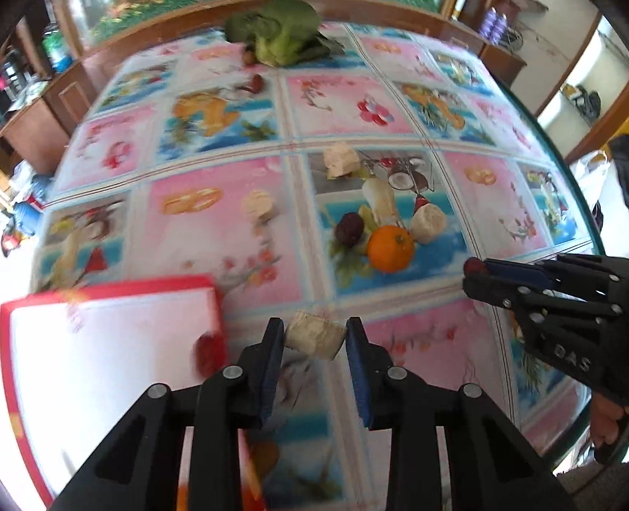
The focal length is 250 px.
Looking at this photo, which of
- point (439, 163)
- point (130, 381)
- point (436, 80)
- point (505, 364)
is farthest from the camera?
point (436, 80)

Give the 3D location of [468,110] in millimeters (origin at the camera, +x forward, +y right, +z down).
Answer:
(281, 229, -218)

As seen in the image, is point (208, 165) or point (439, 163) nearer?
point (208, 165)

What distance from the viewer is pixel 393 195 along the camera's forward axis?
0.202m

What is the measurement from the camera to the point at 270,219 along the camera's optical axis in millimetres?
185

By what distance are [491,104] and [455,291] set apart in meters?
0.387

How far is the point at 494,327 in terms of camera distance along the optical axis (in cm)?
16.7

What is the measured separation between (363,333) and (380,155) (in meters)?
0.175

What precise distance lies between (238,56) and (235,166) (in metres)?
0.246

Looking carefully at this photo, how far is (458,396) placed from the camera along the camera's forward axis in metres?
0.063

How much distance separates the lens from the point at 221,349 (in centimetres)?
12.8

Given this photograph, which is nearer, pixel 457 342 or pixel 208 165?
pixel 457 342

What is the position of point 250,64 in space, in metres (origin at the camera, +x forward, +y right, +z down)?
(0.272, -0.089, -0.268)

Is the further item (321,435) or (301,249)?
(301,249)

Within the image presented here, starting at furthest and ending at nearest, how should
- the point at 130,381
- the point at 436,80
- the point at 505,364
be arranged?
the point at 436,80
the point at 505,364
the point at 130,381

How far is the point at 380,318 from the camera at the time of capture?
6.50 inches

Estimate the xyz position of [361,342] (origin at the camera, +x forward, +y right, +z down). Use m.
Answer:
(0.097, 0.019, 0.035)

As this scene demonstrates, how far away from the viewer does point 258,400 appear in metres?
0.067

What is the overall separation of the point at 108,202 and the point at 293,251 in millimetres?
190

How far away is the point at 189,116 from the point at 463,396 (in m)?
0.318

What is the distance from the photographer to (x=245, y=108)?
0.761 feet

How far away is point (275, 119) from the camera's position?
227 millimetres

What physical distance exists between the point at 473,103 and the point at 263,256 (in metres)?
0.403
